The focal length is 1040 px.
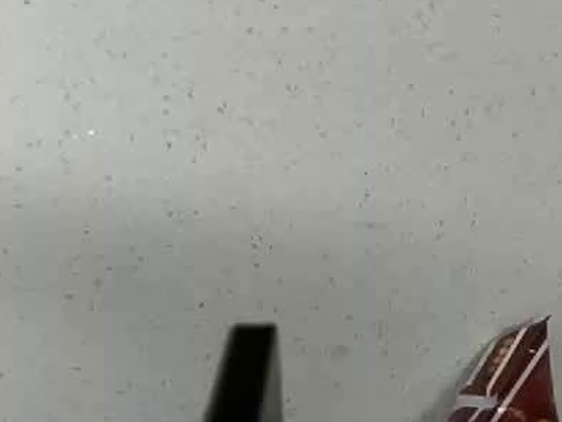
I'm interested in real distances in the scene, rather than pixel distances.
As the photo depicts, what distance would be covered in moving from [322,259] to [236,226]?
5.0 cm

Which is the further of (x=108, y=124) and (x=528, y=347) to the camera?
(x=528, y=347)

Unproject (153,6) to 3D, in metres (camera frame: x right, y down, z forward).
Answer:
(-0.058, -0.094, 0.487)

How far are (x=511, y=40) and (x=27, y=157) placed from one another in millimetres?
247

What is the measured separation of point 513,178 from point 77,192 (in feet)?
0.745

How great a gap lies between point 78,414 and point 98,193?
0.116m

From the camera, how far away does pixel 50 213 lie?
1.651 ft

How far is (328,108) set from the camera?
51.9 centimetres

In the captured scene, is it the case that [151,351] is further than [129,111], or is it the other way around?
[151,351]

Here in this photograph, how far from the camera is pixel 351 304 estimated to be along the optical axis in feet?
1.807

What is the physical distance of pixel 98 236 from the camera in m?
0.511

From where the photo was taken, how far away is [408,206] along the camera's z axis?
21.37 inches

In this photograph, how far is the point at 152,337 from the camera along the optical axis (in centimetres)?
53.1

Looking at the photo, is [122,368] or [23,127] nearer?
[23,127]

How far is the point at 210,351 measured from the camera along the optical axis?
0.541 m

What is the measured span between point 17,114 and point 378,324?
21.4 centimetres

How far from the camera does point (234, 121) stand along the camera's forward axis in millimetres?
510

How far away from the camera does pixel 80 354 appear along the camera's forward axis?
52.5 centimetres

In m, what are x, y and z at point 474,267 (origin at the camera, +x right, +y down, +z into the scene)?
(0.107, 0.031, 0.561)

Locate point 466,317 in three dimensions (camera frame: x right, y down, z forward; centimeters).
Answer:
(10.3, 5.9, 56.8)

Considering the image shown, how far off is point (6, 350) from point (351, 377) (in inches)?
7.08
